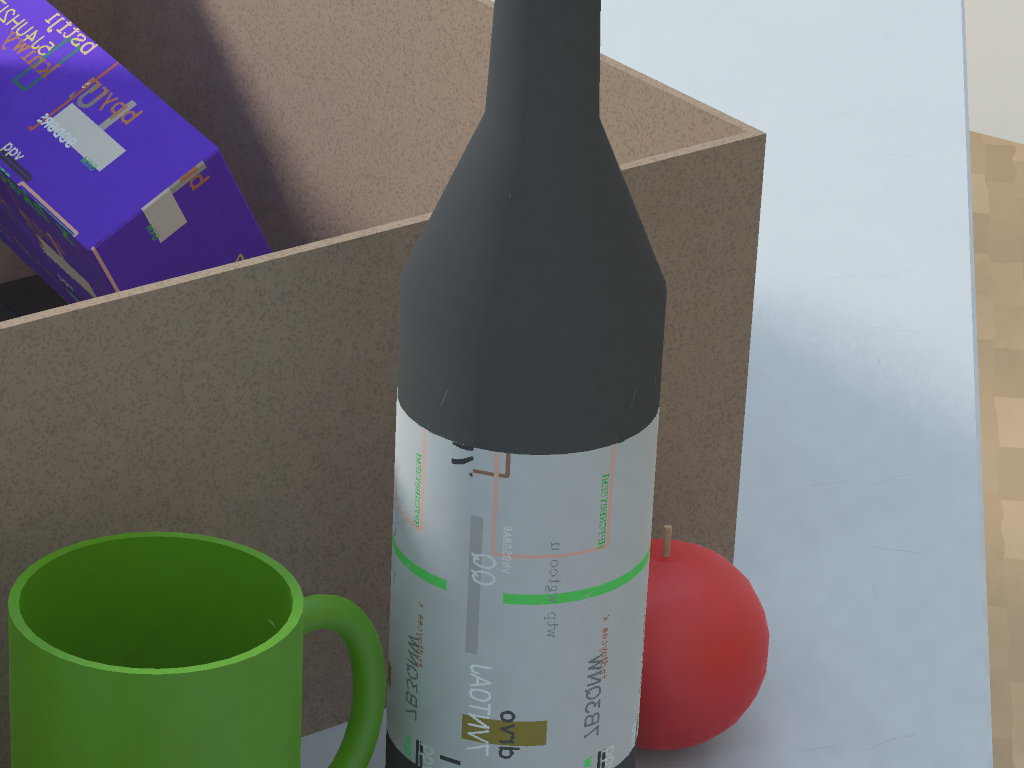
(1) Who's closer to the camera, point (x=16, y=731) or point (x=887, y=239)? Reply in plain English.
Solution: Closer: point (x=16, y=731)
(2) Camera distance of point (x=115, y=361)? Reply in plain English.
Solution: It's roughly 1083 mm from the lens.
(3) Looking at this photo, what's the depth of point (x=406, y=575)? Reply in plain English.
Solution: It's 1078 mm away.
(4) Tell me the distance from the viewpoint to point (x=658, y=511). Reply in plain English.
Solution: I'd say 1250 mm.
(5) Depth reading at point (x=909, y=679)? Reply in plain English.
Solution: 1236 mm or so.
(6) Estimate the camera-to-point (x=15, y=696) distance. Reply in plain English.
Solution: 1028 mm.
